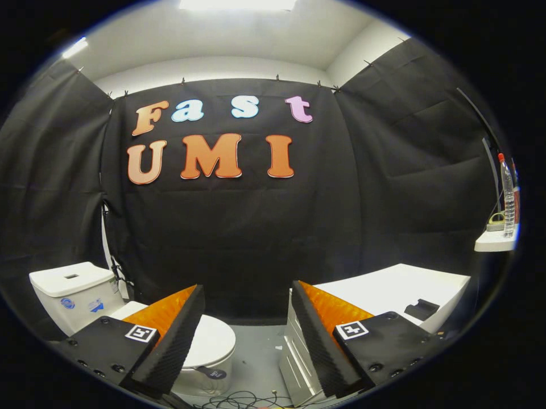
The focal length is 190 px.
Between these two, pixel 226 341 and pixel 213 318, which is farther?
pixel 213 318

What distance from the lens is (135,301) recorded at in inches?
43.29

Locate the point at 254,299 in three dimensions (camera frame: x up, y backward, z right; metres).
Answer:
(-0.759, -1.146, -0.111)

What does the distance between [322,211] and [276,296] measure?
2.431 ft

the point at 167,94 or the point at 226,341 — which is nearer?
the point at 226,341

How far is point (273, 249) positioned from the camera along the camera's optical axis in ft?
3.733

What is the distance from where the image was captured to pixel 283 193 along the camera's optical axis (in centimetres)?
114.8

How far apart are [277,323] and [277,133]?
5.189 feet

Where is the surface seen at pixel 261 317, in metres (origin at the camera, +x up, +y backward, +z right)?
(-0.983, -1.167, -0.054)

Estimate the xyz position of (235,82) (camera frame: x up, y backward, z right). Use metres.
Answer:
(1.163, -1.202, -0.262)

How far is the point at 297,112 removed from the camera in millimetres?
1210

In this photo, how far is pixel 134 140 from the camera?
3.504 ft

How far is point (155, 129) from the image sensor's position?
42.89 inches

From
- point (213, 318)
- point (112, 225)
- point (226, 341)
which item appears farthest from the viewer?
point (112, 225)

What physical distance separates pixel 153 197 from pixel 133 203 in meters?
0.203

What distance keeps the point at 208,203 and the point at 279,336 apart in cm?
116.4

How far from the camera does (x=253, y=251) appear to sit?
112.5 cm

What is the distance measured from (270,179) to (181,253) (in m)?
0.808

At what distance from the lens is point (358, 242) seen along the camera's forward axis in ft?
3.850

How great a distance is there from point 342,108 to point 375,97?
0.342 metres

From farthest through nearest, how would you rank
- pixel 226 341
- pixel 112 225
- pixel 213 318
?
pixel 112 225
pixel 213 318
pixel 226 341

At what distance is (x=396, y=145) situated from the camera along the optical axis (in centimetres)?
89.7

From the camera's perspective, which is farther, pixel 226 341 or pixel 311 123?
pixel 311 123
